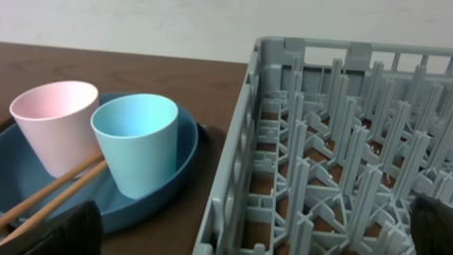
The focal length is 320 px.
Teleop check — nudging the hand 50 cm forward, would it still be short of the light-blue cup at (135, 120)? Reply YES or NO.
NO
What side-to-side motion aligns the claw with the light-blue cup? Use cm. Positive means right.
-11.6
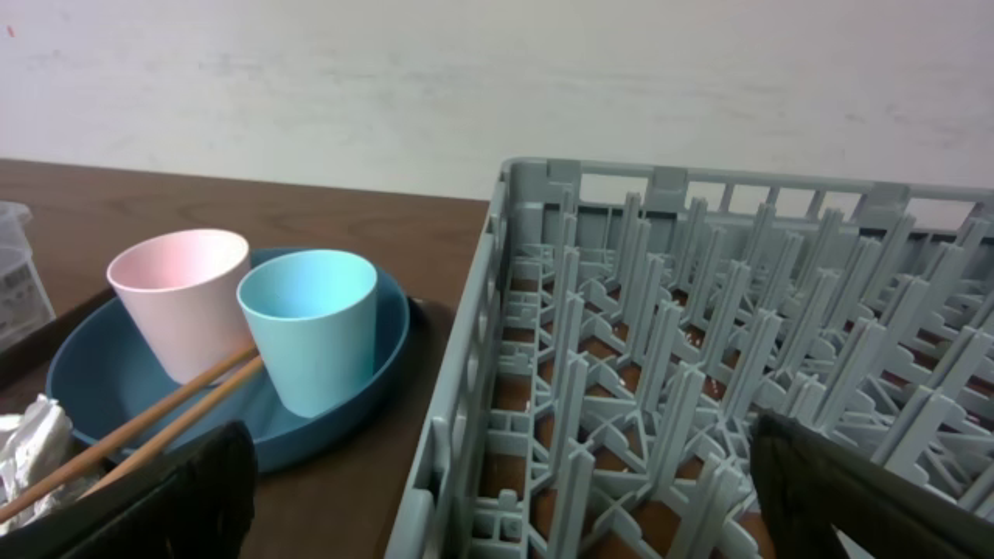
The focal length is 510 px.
Teleop check — nudging the hand 10 cm forward, would it still be short of the light-blue cup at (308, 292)? Reply YES or NO.
YES
What side-to-side motion aligns the claw with the light-blue cup? Use cm. Count right as positive.
-11.6
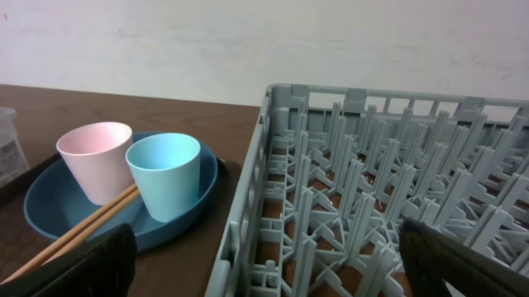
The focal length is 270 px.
Teleop check — nudging the hand 10 cm forward, would it still be short of the pink cup at (87, 147)? Reply YES or NO.
YES
What side-to-side motion aligns the claw with the light-blue cup at (162, 157)? Use cm. Positive means right.
-11.8
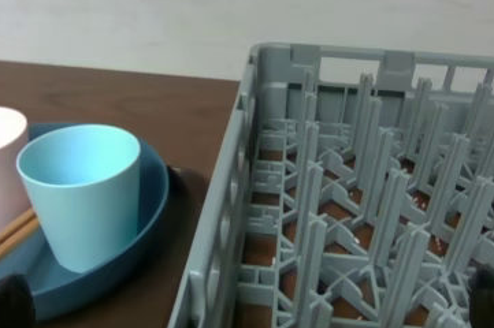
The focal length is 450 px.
Teleop check — nudging the hand 9 cm forward, would it still be short of the light-blue cup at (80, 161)? Reply YES or NO.
YES
What side-to-side motion aligns the claw with the light-blue cup? Use cm. Use signs: + is right.
-11.6
